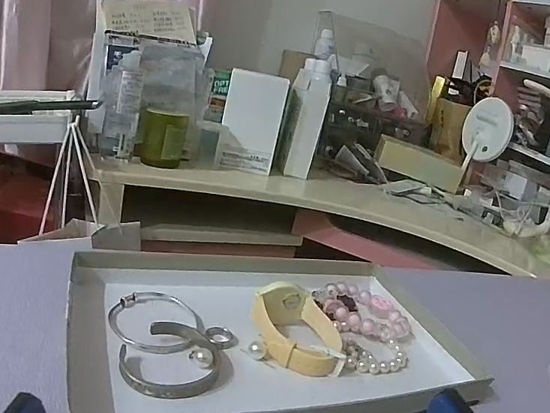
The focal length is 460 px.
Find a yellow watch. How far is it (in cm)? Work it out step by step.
Position in the image: (279, 303)
Edge pixels: (251, 309), (343, 349)
Size in pixels = sqrt((343 - 251)^2 + (349 - 309)^2) = 100 px
Real size: about 7.4 cm
Distance = focal length * real size / size in pixels = 460 * 7.4 / 100 = 34.0 cm
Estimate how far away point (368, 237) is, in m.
0.818
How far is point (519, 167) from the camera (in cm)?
98.6
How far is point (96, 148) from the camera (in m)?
0.737
